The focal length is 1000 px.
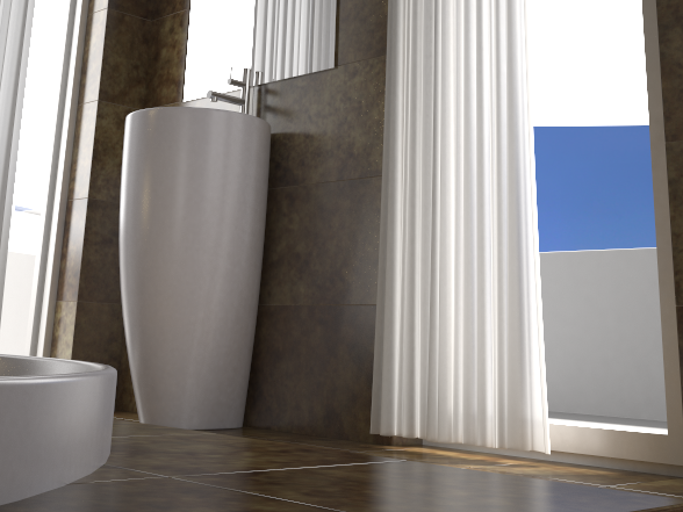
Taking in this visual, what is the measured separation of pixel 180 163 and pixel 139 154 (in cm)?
14

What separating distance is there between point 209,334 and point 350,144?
677 millimetres

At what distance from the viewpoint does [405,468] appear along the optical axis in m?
1.12

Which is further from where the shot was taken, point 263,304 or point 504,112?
point 263,304

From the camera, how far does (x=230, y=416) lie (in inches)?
121

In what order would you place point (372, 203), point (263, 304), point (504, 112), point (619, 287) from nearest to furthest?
point (504, 112) < point (372, 203) < point (263, 304) < point (619, 287)

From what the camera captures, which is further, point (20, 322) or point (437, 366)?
point (20, 322)

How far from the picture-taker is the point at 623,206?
16587mm

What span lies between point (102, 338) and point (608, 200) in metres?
14.1

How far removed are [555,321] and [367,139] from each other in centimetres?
280

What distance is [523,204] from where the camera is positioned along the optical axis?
8.28 ft

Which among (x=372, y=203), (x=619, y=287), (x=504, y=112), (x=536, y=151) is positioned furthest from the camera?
(x=536, y=151)

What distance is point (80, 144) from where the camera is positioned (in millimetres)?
3654

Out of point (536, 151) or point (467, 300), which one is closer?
point (467, 300)

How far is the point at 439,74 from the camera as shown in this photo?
2.72 meters

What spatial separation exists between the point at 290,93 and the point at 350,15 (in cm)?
33

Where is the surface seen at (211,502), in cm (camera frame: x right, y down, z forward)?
(-10, 18, 82)

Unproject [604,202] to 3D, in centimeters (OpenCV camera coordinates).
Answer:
(427, -89, 1664)

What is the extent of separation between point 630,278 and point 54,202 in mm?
2905

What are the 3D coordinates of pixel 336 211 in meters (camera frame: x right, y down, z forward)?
(-0.02, -0.13, 3.00)

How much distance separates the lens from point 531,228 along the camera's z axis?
2522 mm

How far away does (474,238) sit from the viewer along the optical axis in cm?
260

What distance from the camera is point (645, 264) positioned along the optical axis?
5.12 meters
